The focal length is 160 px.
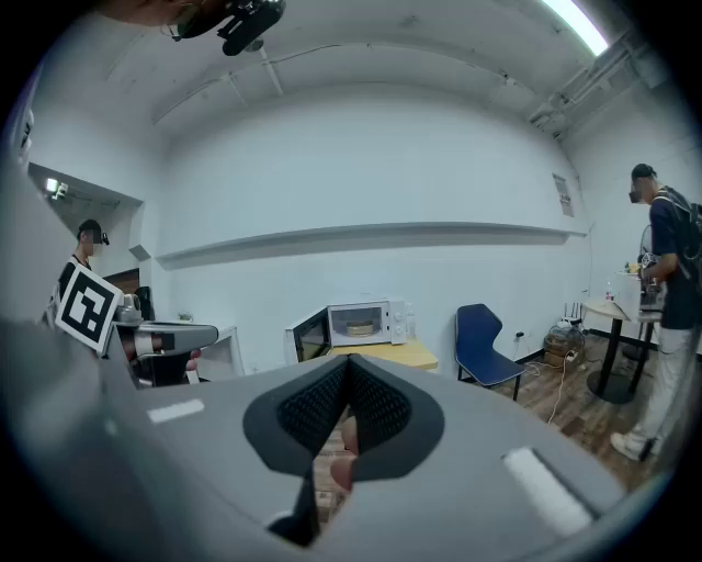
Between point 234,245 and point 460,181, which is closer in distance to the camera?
point 460,181

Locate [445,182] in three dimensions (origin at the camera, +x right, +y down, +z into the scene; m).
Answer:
(0.761, -0.762, 1.127)

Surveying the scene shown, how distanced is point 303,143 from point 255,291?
1.36 meters

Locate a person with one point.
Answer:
[663,319]

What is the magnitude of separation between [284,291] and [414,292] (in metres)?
1.07

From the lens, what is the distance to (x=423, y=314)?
1285mm

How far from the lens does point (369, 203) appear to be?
114.9cm

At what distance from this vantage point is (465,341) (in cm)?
108.8

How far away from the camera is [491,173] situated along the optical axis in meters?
1.11

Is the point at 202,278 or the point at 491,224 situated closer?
the point at 491,224

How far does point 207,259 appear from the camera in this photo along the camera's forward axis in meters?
1.37

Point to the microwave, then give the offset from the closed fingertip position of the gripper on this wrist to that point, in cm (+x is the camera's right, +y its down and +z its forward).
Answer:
[361,322], offset (6.6, 21.8, 86.5)

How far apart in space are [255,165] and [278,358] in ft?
5.73

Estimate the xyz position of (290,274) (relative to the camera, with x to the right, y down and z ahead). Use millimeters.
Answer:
(-513, -18, 1334)

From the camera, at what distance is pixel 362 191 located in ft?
3.77

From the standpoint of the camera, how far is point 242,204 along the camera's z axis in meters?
1.19

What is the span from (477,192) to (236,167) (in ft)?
7.09

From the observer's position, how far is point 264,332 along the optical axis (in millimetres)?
1348

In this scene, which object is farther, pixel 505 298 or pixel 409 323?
pixel 505 298
